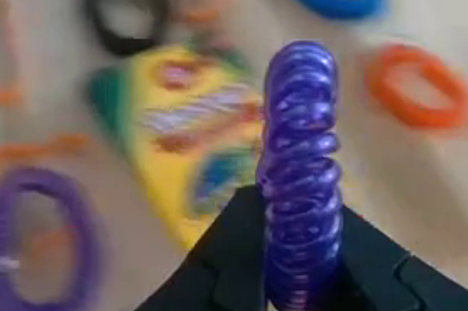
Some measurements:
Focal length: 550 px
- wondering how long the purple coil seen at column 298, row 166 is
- About 39 millimetres
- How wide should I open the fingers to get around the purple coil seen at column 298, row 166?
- About 12 millimetres
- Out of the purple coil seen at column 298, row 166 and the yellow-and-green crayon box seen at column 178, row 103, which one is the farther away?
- The yellow-and-green crayon box
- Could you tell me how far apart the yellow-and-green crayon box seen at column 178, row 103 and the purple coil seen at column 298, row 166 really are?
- About 166 millimetres
